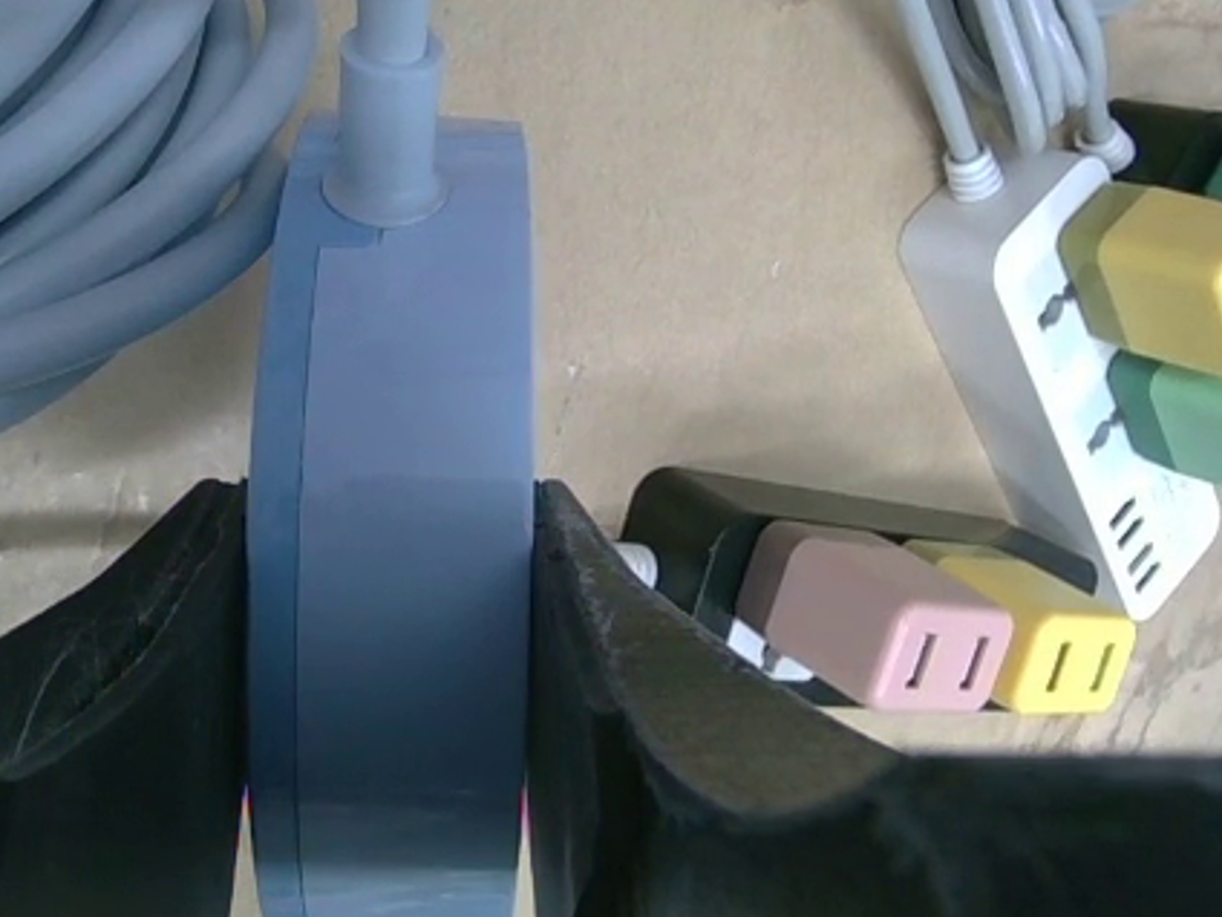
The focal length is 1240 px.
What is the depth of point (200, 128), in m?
0.155
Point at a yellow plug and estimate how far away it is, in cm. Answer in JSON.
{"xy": [1180, 263], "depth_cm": 29.2}
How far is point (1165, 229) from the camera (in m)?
0.300
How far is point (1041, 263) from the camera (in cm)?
32.0
